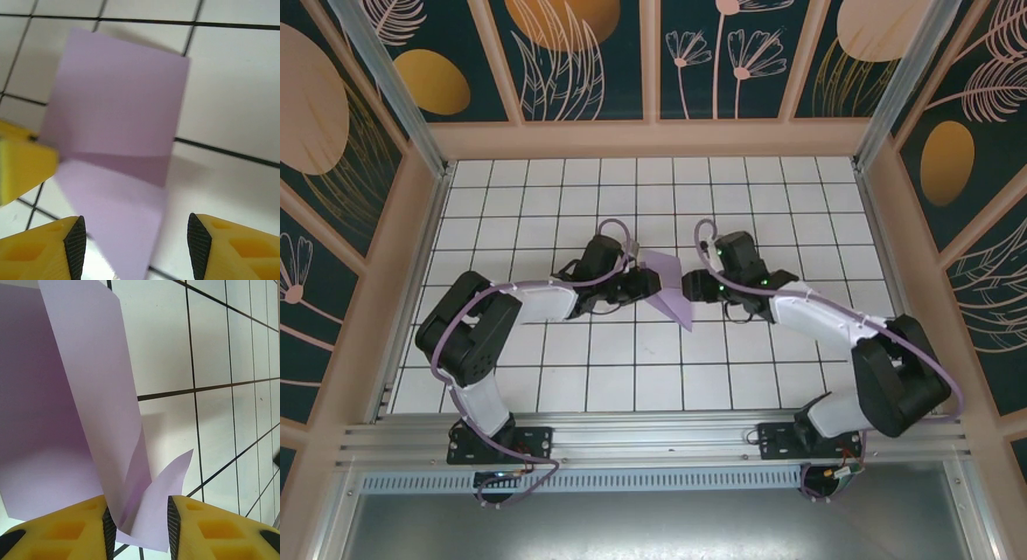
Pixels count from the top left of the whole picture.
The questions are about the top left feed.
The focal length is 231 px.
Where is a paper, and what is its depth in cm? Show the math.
Pixel: (120, 111)
Endpoints: (44, 144), (168, 166)
Size in the image = sqrt((168 - 44)**2 + (166 - 144)**2) = 126 px
Actual size ~ 9.5 cm
Depth = focal length * actual size / size in the image = 231 * 9.5 / 126 = 17.4 cm
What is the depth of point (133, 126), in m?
0.190
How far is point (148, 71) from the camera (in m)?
0.198
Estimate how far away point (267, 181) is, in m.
0.155
